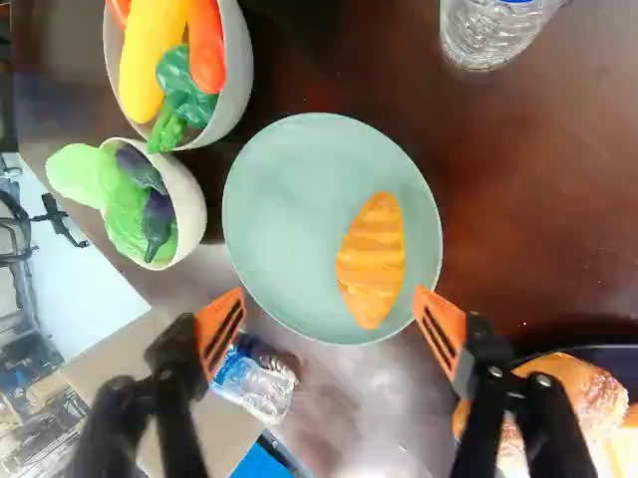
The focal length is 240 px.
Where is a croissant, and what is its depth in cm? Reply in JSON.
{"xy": [374, 260], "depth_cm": 21.1}
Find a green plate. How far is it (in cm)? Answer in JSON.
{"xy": [274, 233], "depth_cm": 28.9}
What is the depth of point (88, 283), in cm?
247.7
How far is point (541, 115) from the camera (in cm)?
16.5
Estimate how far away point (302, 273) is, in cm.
29.1
